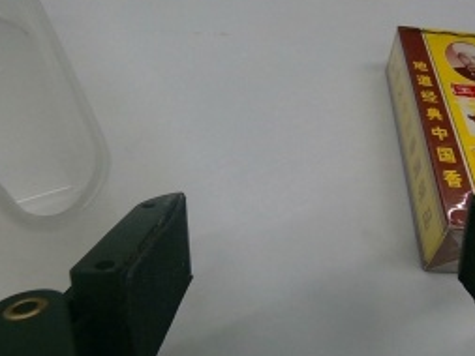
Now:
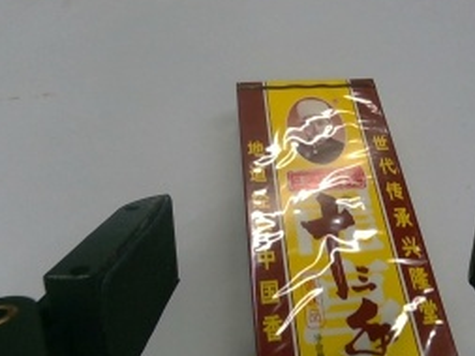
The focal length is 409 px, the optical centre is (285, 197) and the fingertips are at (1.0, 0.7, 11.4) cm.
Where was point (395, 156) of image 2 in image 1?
out of view
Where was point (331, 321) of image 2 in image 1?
out of view
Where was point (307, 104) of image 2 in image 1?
[461, 45]
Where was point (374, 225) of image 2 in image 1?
out of view
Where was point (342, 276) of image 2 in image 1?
out of view
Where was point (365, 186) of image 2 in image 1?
out of view
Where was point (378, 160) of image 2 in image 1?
out of view
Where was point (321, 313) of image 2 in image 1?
out of view
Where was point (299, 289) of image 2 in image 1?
[472, 157]
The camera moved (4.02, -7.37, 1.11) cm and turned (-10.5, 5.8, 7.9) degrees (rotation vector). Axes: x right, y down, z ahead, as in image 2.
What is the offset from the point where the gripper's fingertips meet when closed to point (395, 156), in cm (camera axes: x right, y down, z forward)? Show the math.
Same point in image 1: out of view, so can't triangulate
Depth by eye: about 15.3 cm
Right of the camera = (x - centre x) * depth / focal length = (395 - 285) * 15.3 / 409 = 4.1 cm
Down from the camera = (y - centre y) * depth / focal length = (156 - 197) * 15.3 / 409 = -1.5 cm
Offset = (right, down, depth) - fingertips = (4.1, -1.5, 15.3) - (1.0, 0.7, 11.4) = (3.1, -2.2, 3.9) cm
Is that point where the fingertips would close? no
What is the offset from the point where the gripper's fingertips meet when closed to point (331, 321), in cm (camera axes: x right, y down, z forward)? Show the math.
Same point in image 1: out of view, so can't triangulate
Depth by eye: about 12.0 cm
Right of the camera = (x - centre x) * depth / focal length = (331 - 285) * 12.0 / 409 = 1.3 cm
Down from the camera = (y - centre y) * depth / focal length = (321 - 197) * 12.0 / 409 = 3.6 cm
Offset = (right, down, depth) - fingertips = (1.3, 3.6, 12.0) - (1.0, 0.7, 11.4) = (0.3, 2.9, 0.6) cm
Is that point where the fingertips would close? no
